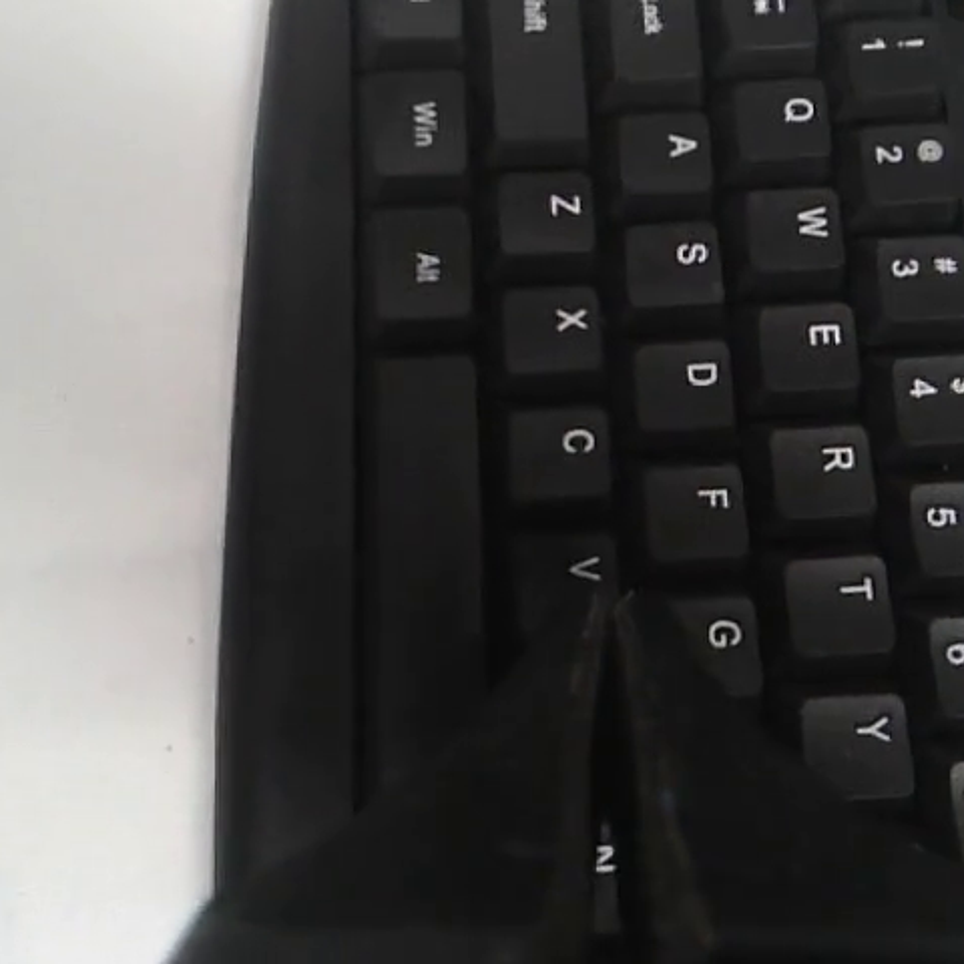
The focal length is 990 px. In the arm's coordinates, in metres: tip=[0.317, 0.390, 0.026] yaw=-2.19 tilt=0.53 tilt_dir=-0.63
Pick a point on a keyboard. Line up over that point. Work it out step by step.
Keyboard: at (754, 312)
Going straight down, the gripper lands at: (602, 706)
Gap right in the image ≈ 0.023 m
Gap up in the image ≈ 0.058 m
Image right, in the arm's axes = (cos(yaw), sin(yaw)) = (cos(-2.19), sin(-2.19)) = (-0.580, -0.814)
Image up, in the arm's axes = (-sin(yaw), cos(yaw)) = (0.814, -0.580)
Move = gap right * image right + gap up * image up = 0.023 * (-0.580, -0.814) + 0.058 * (0.814, -0.580) = (0.034, -0.052) m
Goal = tip + move = (0.317, 0.390) + (0.034, -0.052) = (0.351, 0.338) m
Length of the move = sqrt(0.034^2 + (-0.052)^2) = 0.062 m
Lined up to begin with (within 0.02 m)? 0.062 >= 0.02, so no
